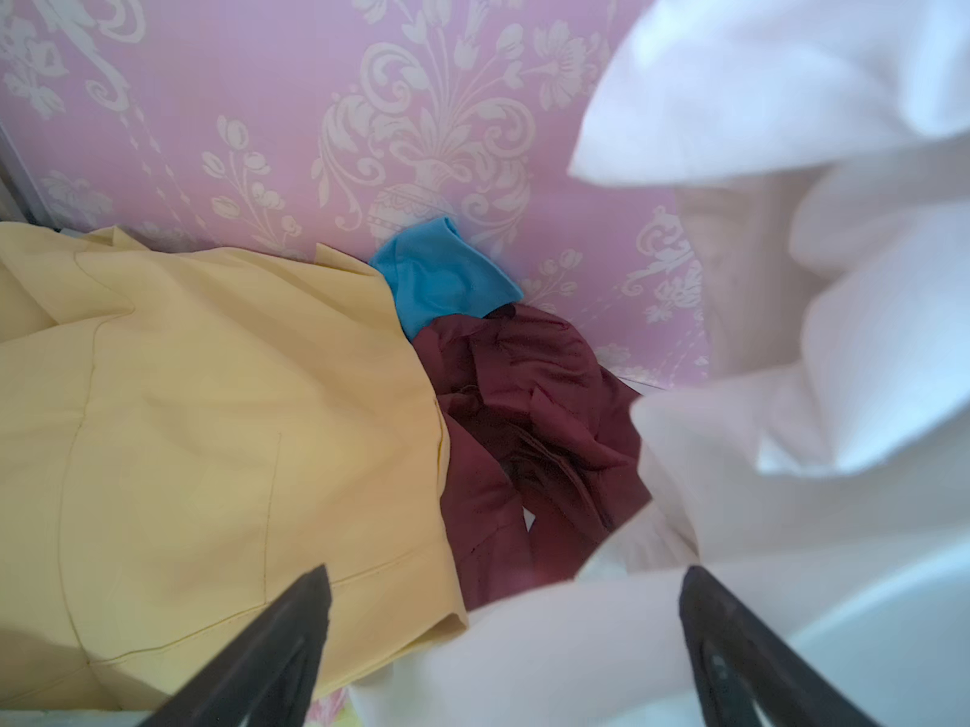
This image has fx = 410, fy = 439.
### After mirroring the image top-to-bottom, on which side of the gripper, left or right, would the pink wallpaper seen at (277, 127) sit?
left

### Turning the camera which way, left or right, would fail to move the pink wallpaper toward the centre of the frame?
right

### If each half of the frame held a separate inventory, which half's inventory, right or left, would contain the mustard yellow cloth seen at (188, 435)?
left

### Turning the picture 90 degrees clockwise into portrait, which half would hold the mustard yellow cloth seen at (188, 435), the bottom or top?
top

